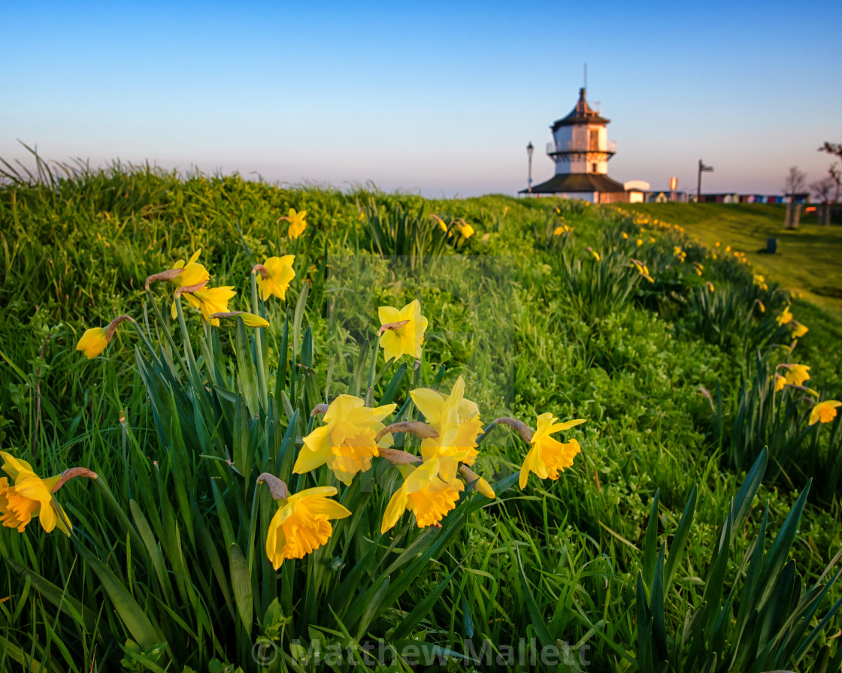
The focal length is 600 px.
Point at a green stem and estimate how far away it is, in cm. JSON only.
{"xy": [258, 345], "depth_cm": 74.5}
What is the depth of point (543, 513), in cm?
91.2
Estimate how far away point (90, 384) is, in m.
1.063
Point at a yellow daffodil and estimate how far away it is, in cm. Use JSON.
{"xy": [449, 428], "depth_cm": 48.8}
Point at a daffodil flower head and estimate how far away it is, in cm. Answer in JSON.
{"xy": [345, 439], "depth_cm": 49.7}
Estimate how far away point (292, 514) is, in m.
0.476
